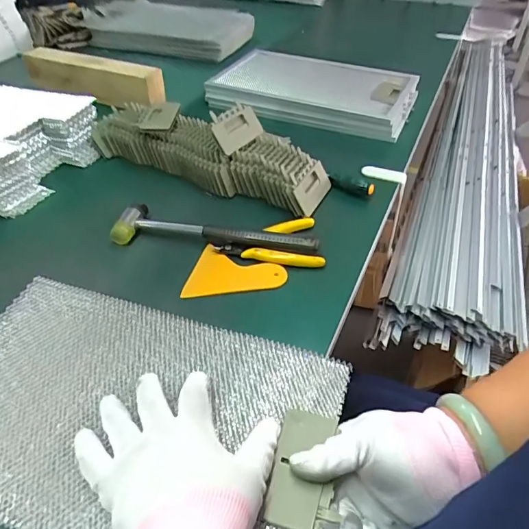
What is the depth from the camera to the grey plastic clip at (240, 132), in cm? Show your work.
Edge pixels: (209, 111), (233, 152)
Actual span across the line of sight ≈ 6.2 cm
Span in pixels = √((233 − 209)² + (152 − 111)²) = 48 px
Focal length ≈ 440 px
Depth = focal length × actual span / span in pixels = 440 × 6.2 / 48 = 56.8 cm
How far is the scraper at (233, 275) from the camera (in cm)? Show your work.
Edge pixels: (183, 287), (288, 275)
Actual span across the line of sight ≈ 11.3 cm
Span in pixels = √((288 − 183)² + (287 − 275)²) = 106 px
Depth = focal length × actual span / span in pixels = 440 × 11.3 / 106 = 46.9 cm
